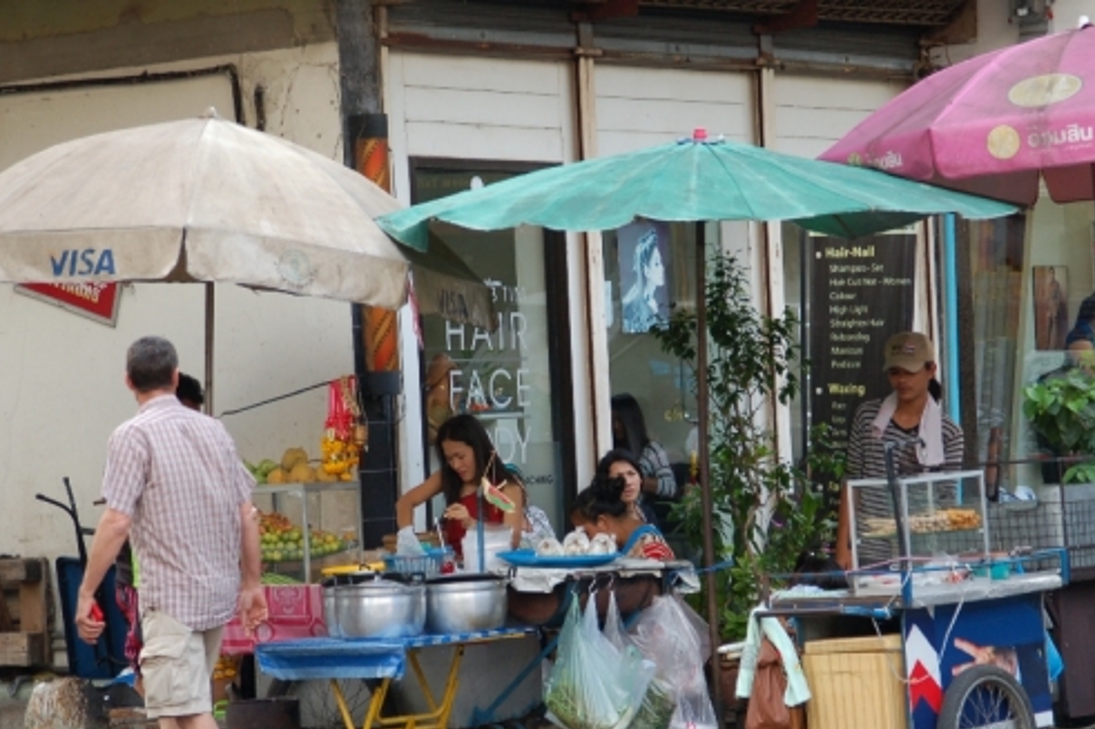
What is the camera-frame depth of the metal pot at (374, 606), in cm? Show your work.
Edges: (324, 606), (426, 606)
Physical size parallel to the image plane ~ 39.1 cm
Size in pixels = 426 - 324 = 102 px
Focal length ~ 3200 px
Depth = focal length * physical size / size in pixels = 3200 * 39.1 / 102 = 1226.7 cm
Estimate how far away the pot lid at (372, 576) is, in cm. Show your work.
Edges: (323, 579), (425, 577)
Physical size parallel to the image plane ~ 39.9 cm
Size in pixels = sqrt((425 - 323)**2 + (579 - 577)**2) = 102 px
Depth = focal length * physical size / size in pixels = 3200 * 39.9 / 102 = 1251.8 cm
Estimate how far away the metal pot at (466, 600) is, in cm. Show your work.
Edges: (426, 603), (506, 603)
Physical size parallel to the image plane ~ 31.5 cm
Size in pixels = 506 - 426 = 80 px
Depth = focal length * physical size / size in pixels = 3200 * 31.5 / 80 = 1260.0 cm
